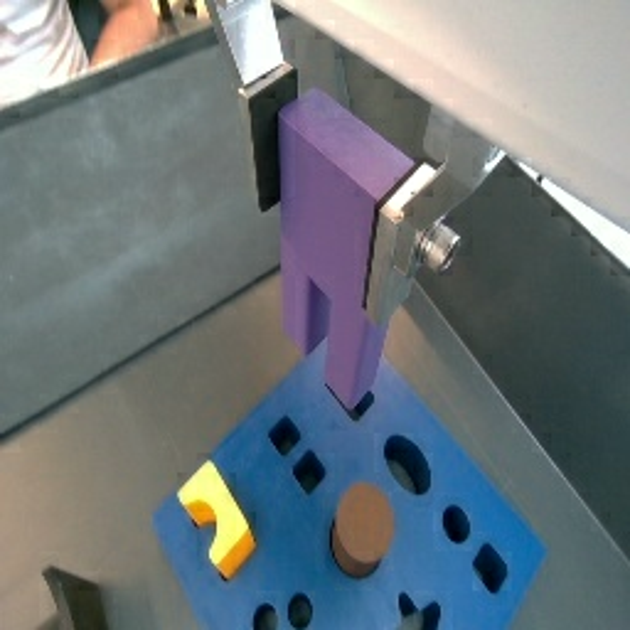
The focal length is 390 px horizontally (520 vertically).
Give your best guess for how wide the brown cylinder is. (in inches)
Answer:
1.6 inches wide.
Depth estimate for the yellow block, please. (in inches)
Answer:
Its depth is about 10.7 inches.
